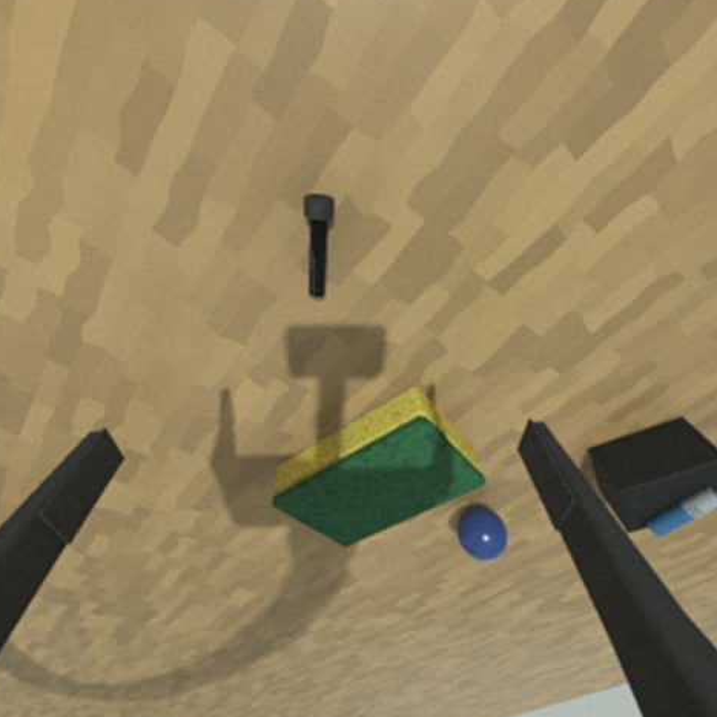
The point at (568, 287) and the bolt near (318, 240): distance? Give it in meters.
0.125 m.

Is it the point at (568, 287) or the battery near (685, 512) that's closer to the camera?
The point at (568, 287).

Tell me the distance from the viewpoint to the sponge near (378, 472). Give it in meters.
0.204 m.

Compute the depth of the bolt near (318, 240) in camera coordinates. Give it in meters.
0.141 m.

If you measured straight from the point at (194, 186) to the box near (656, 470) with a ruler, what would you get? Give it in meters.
0.296 m.

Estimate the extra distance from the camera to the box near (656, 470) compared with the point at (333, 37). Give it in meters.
0.108 m.

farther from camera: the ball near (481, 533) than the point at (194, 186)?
Yep.

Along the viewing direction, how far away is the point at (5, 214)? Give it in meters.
0.139 m.

